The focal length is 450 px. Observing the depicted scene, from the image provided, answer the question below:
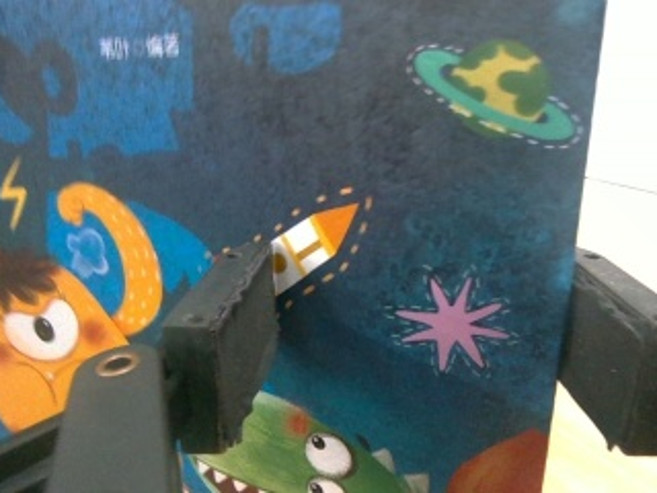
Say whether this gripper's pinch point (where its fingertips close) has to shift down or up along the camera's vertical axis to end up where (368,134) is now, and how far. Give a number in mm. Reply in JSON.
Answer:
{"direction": "up", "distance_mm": 30}

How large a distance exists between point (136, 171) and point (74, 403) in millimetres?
73

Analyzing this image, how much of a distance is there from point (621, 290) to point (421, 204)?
38mm

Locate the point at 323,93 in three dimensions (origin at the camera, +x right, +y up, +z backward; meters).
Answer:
(-0.001, 0.030, -0.087)

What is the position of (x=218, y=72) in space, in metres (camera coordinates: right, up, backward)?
(-0.023, 0.037, -0.096)

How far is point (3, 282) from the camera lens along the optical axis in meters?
0.168

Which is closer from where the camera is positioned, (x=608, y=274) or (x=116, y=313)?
(x=608, y=274)

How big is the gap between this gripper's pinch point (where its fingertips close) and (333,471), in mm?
52

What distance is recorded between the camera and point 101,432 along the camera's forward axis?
0.055 metres

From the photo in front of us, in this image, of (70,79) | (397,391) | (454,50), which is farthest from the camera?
(70,79)

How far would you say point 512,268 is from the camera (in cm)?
8.0

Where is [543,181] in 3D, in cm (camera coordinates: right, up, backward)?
(3.8, 1.1, -7.5)

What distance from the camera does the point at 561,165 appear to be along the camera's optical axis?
0.242ft

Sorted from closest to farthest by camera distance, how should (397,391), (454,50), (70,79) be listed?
1. (454,50)
2. (397,391)
3. (70,79)

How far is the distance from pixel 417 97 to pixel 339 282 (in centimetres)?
4.0

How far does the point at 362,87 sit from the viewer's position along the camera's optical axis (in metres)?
0.084

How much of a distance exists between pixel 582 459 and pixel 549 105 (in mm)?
204

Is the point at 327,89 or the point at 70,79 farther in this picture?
the point at 70,79

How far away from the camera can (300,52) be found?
87 mm

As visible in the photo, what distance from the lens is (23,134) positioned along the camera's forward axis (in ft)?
0.486

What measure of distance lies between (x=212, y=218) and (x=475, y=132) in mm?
64

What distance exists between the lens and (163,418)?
0.057 metres

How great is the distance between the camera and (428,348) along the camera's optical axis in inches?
3.56

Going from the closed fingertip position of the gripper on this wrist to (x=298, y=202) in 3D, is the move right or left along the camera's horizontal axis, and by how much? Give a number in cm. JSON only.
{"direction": "left", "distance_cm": 2.5}

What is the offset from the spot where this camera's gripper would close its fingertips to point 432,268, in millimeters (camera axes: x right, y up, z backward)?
(1, 4, 25)

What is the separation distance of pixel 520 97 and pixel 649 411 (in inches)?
2.16
